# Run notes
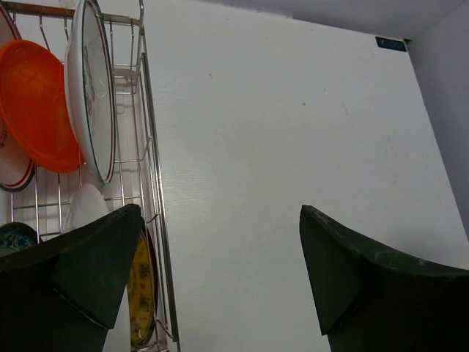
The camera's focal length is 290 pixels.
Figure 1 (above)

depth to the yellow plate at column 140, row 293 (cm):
36.1
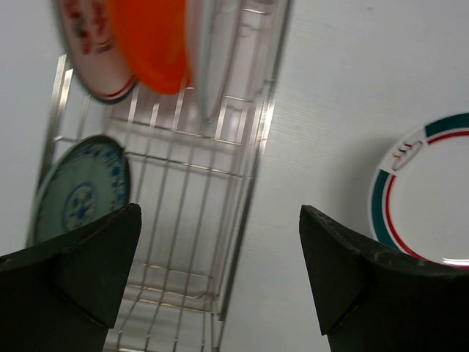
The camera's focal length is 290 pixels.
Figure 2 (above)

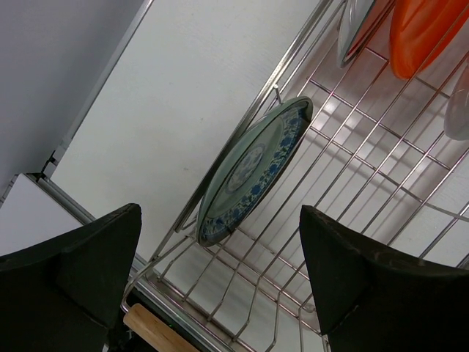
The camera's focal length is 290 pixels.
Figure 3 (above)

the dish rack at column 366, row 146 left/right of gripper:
right
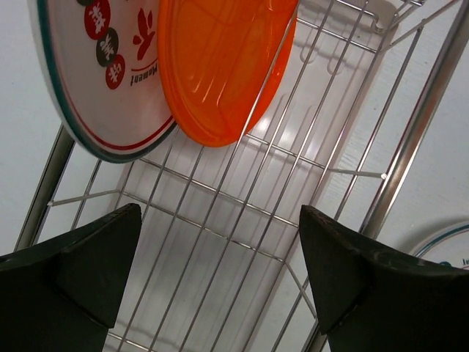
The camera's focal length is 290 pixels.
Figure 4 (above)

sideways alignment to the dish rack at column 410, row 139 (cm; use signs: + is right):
+10.3
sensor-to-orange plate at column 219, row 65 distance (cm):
20.7
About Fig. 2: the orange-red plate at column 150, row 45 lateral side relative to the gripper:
left
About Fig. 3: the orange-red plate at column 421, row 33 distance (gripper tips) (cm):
20.8
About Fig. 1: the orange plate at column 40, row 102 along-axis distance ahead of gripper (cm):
18.8
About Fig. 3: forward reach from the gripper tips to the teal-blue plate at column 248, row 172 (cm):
9.2
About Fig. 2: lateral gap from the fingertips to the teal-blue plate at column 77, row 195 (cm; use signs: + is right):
-14.3
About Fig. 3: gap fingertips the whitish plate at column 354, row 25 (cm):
12.5
